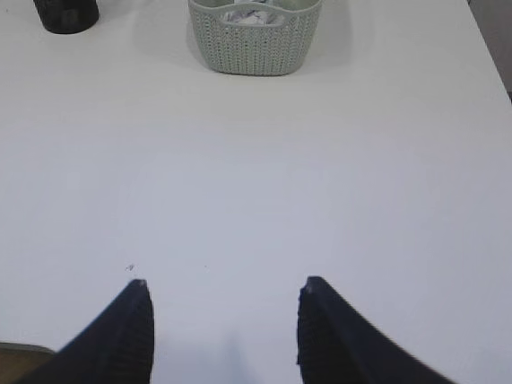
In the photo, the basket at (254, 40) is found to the right of the gripper.
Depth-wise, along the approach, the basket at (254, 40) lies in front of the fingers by 41.3 cm.
